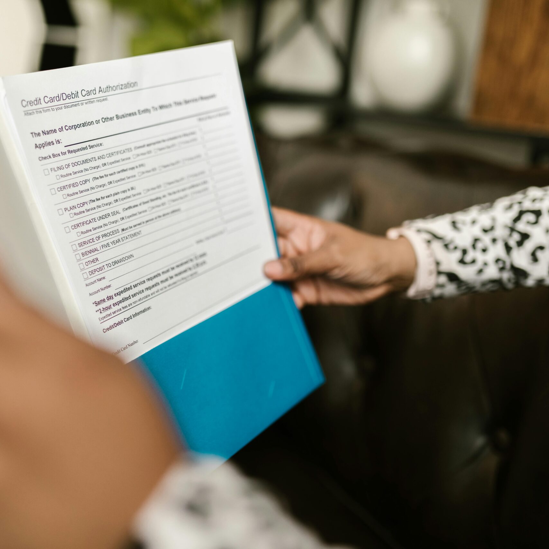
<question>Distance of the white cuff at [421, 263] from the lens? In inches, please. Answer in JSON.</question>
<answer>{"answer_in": 25.4}</answer>
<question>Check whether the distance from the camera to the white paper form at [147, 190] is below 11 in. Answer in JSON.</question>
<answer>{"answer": false}</answer>
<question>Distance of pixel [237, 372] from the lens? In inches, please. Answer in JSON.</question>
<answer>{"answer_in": 21.2}</answer>
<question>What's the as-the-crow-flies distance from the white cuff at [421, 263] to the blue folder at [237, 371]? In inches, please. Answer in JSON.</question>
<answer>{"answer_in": 8.6}</answer>
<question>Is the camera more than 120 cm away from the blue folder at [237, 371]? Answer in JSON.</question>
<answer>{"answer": false}</answer>
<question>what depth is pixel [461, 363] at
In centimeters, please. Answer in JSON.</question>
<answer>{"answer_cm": 68.0}</answer>
